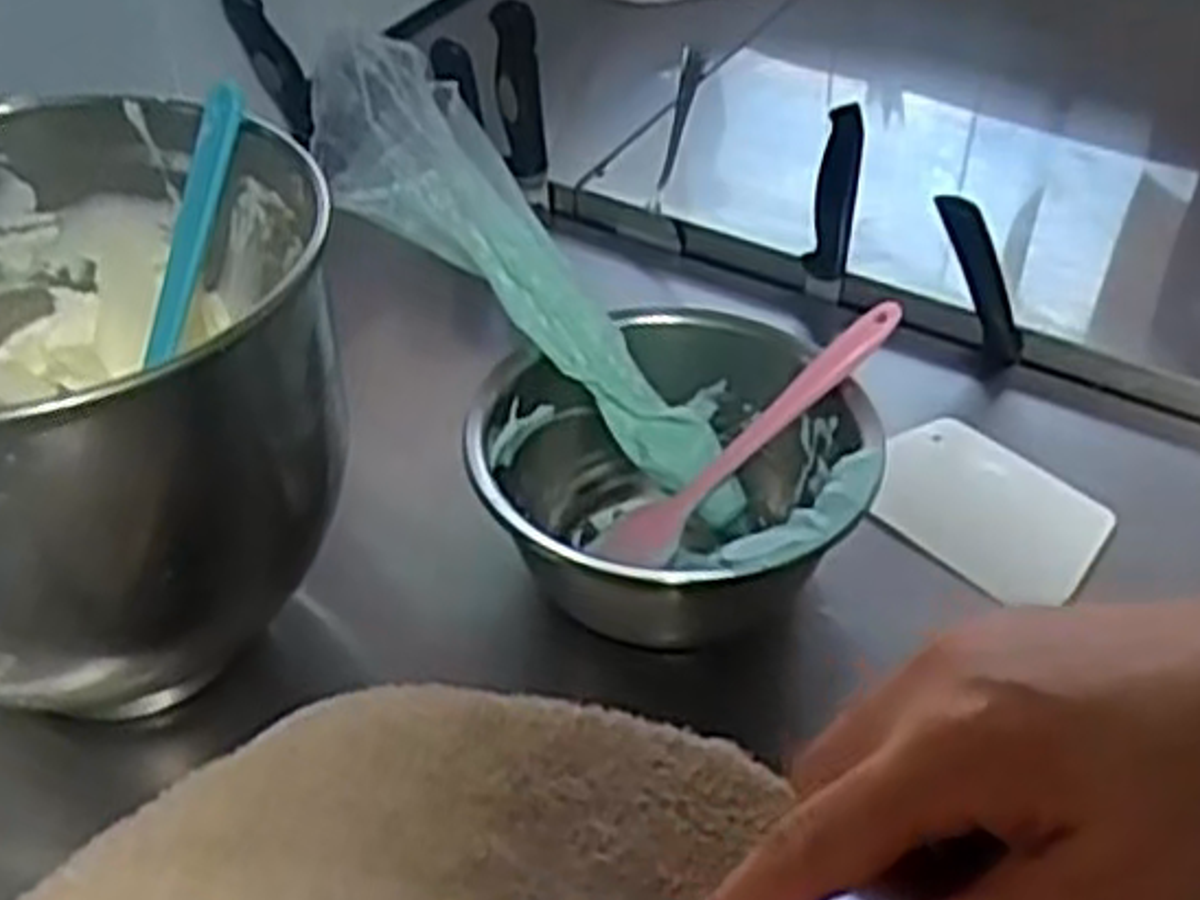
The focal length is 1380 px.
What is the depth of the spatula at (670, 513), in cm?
65.7
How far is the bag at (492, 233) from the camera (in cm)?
68.0
